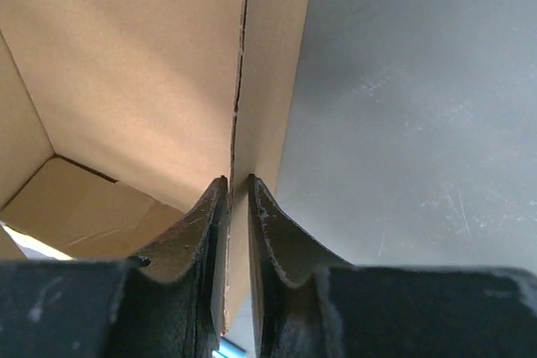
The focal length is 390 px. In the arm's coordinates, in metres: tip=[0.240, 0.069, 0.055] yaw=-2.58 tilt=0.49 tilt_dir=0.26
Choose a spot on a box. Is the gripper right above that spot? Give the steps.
Box: pixel (116, 28)
Going straight down, the gripper lands at: (258, 155)
Offset right in the picture ≈ -0.090 m
Offset up in the picture ≈ 0.024 m
Picture right, in the arm's axes = (cos(yaw), sin(yaw)) = (cos(-2.58), sin(-2.58)) = (-0.846, -0.533)
Picture up, in the arm's axes = (-sin(yaw), cos(yaw)) = (0.533, -0.846)
Move = offset right * picture right + offset up * picture up = -0.090 * (-0.846, -0.533) + 0.024 * (0.533, -0.846) = (0.089, 0.028) m
Goal = tip + move = (0.240, 0.069) + (0.089, 0.028) = (0.329, 0.097) m
Length of the move = sqrt(0.089^2 + 0.028^2) = 0.093 m
Lined up (within 0.02 m)? 0.093 >= 0.02, so no
